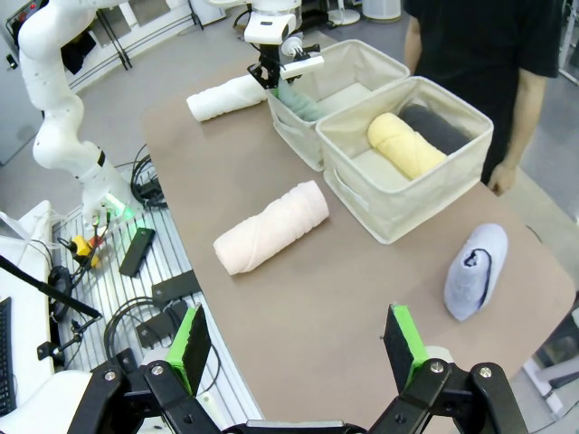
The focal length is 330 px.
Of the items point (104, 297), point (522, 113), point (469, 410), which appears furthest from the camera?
point (104, 297)

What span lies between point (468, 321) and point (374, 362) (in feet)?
0.563

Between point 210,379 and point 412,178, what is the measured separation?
0.596m

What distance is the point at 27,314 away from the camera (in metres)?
0.752

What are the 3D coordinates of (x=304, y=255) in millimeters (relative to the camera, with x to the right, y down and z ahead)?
(26, 56, 605)

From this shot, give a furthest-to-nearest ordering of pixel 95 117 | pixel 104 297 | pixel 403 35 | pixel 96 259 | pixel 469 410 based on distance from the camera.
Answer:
pixel 95 117
pixel 403 35
pixel 96 259
pixel 104 297
pixel 469 410

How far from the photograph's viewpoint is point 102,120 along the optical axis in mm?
2807

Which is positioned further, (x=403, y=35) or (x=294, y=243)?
(x=403, y=35)

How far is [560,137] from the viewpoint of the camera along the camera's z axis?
5.479 ft

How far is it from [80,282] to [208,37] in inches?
132.47

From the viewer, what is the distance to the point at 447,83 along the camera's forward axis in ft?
2.284

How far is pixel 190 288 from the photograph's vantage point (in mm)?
764

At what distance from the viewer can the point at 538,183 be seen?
1.536 m

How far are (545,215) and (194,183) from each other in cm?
177.9

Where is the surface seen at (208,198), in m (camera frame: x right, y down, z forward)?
(-0.185, -0.060, 0.729)

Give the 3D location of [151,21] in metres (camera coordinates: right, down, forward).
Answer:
(-1.767, -2.599, 3.360)

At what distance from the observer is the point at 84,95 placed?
3.323 meters

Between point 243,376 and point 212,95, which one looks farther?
point 212,95

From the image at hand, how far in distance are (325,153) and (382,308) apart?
0.297m

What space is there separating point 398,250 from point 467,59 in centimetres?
47.6

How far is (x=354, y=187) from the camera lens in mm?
555

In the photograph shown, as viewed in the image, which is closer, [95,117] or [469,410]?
[469,410]

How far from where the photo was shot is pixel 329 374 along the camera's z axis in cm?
48.3
